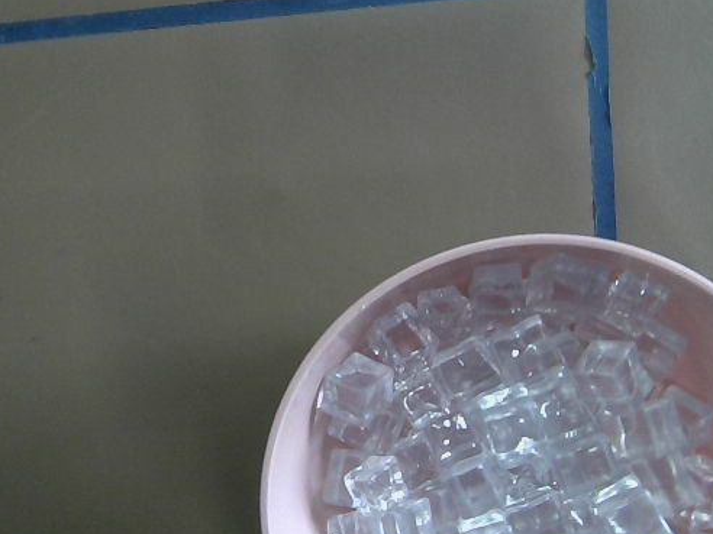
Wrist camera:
How far is the spot at pixel <322, 507> from where the picture was taken? Roughly is fine. Reply in plain English. -> The spot at pixel <322, 507> lies at roughly 29 centimetres from the camera.
What's the z-distance of the spot at pixel <416, 190> from the camera? Roughly is fine. Reply in plain English. -> The distance from the camera to the spot at pixel <416, 190> is 33 centimetres.
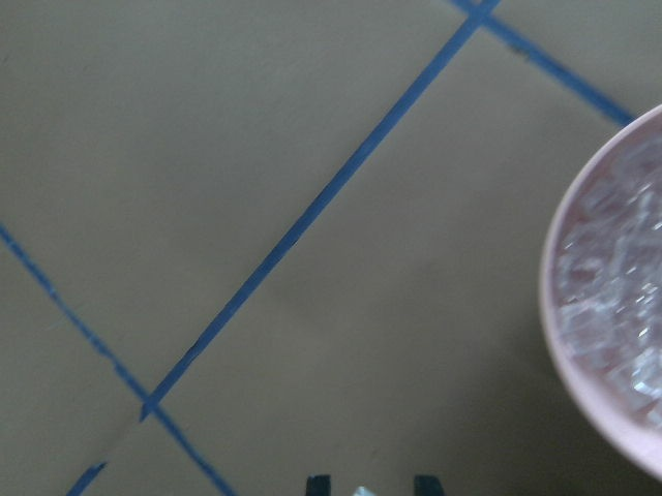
How far is the spot at pixel <477, 208> from where the picture was taken? Roughly is fine. Reply in plain English. -> The spot at pixel <477, 208> lies at roughly 33 centimetres from the camera.
What's the z-distance of the spot at pixel <243, 470> from the camera? Roughly is fine. Reply in plain English. -> The distance from the camera to the spot at pixel <243, 470> is 38 centimetres.
